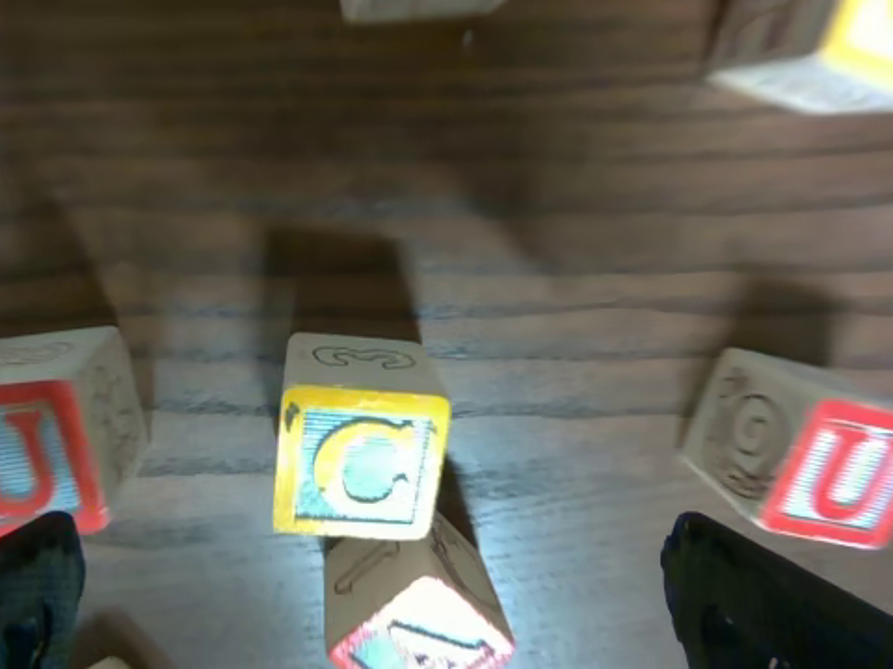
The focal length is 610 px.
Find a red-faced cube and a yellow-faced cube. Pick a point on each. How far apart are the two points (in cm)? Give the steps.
Red-faced cube: pixel (21, 430), depth ≈ 10.1 cm
Yellow-faced cube: pixel (365, 406), depth ≈ 10.5 cm
Difference in the image plane ≈ 5.8 cm
Depth difference = 10.5 - 10.1 = 0.4 cm
Distance = √(difference in the image plane² + depth difference²) = √(5.8² + 0.4²) = 5.8 cm
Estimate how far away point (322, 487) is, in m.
0.110
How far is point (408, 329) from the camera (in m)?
0.134
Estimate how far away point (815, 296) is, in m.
0.140
